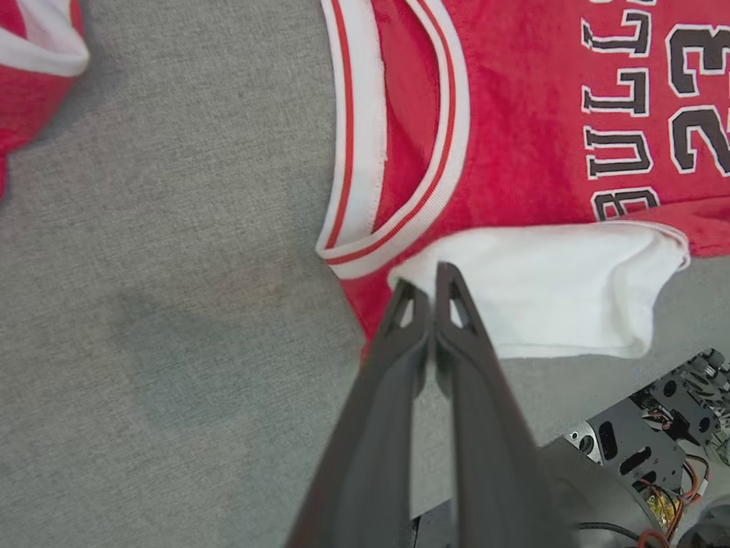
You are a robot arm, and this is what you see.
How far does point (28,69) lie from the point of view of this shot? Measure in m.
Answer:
0.127
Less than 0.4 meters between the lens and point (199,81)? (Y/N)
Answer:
Y
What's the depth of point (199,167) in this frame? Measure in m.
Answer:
0.175
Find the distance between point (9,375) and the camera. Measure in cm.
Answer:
17.6
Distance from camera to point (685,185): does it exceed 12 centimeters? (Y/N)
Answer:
Y
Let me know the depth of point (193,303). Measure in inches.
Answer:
7.3
